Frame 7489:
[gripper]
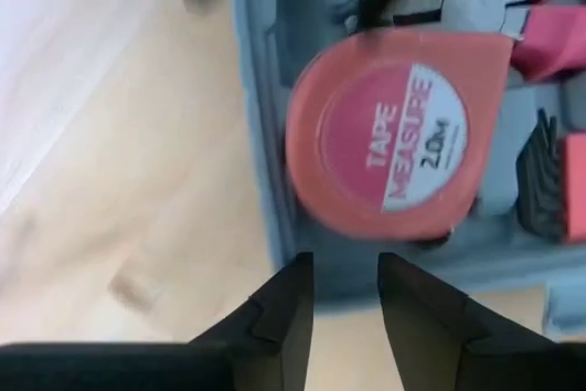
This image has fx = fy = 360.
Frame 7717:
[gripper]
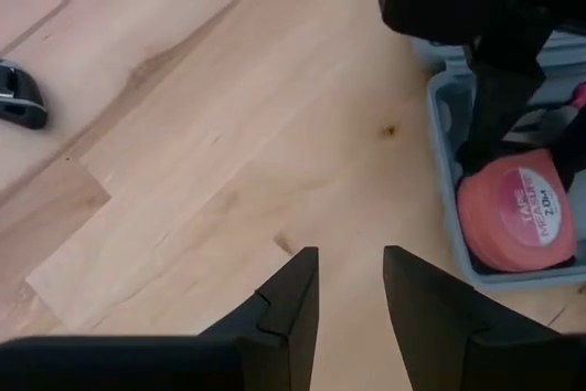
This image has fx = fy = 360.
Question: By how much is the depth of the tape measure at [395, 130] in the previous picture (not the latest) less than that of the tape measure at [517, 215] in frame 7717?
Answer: 8.3 cm

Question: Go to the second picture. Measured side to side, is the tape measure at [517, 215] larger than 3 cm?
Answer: yes

